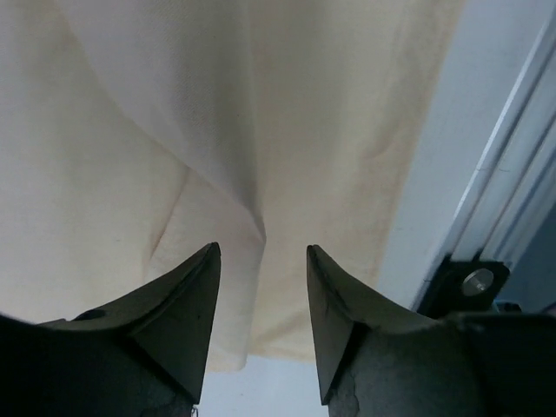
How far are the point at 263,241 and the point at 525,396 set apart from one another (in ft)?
0.677

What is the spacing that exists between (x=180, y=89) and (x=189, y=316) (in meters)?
0.120

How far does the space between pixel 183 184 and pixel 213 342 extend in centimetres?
14.4

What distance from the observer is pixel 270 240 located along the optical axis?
0.765 ft

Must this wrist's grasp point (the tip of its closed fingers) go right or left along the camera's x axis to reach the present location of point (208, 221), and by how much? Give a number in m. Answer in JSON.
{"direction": "left", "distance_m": 0.038}

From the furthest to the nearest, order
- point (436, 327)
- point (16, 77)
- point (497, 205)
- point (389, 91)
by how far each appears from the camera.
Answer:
point (497, 205) → point (389, 91) → point (16, 77) → point (436, 327)

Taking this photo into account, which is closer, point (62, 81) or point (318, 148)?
point (62, 81)

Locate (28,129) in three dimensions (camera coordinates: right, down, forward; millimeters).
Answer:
(-124, -41, 169)

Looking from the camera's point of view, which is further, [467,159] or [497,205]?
[497,205]

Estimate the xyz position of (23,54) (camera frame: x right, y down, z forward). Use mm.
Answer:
(-114, -71, 152)

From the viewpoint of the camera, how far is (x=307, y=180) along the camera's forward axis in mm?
215

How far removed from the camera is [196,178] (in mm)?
199

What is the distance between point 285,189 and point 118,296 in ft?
0.446

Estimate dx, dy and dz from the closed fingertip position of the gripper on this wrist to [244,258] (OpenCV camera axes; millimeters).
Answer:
(-17, 15, 87)

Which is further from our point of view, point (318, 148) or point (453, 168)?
point (453, 168)

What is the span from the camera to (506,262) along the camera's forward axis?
0.982ft

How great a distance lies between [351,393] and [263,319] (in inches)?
8.29

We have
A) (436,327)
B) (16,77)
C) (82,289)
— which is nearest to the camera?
(436,327)

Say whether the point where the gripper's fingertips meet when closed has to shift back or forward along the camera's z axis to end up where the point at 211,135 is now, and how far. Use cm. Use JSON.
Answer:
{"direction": "forward", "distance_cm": 3.8}

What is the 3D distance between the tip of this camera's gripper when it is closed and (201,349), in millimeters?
49

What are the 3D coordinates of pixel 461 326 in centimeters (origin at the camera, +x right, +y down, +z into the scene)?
(1.8, 1.1, 3.4)

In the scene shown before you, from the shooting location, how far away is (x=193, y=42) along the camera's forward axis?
162 millimetres

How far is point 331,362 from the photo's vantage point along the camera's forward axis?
0.299 feet

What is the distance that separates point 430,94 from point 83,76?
18.8 centimetres

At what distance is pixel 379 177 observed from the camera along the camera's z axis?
225 millimetres

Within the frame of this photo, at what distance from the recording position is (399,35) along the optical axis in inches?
7.08

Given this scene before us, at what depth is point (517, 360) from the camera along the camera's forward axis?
0.030m
